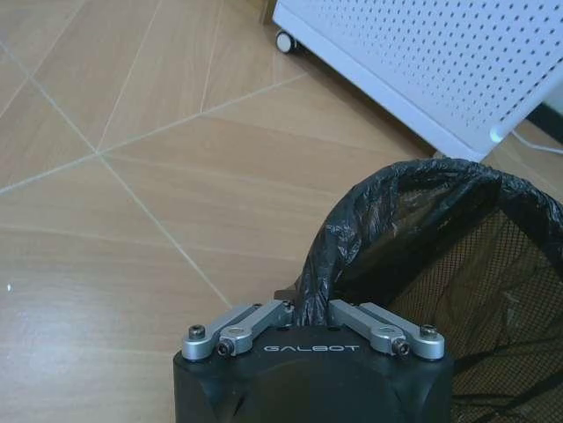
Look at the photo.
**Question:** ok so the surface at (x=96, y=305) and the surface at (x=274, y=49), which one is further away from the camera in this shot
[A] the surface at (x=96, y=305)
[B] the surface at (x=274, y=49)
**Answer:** B

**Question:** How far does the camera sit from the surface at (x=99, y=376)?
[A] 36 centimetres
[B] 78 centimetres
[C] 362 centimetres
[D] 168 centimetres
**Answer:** A

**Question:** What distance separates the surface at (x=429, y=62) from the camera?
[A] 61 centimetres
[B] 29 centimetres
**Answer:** A

